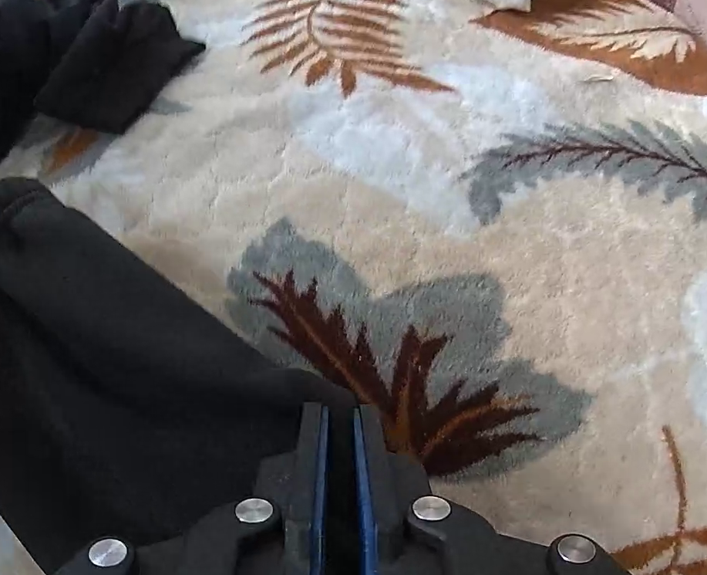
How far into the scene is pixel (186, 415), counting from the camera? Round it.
15 centimetres

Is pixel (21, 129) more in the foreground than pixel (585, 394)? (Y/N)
N

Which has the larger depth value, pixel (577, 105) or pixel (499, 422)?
pixel (577, 105)

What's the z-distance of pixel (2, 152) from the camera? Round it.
27 centimetres

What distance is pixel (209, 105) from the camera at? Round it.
25 centimetres

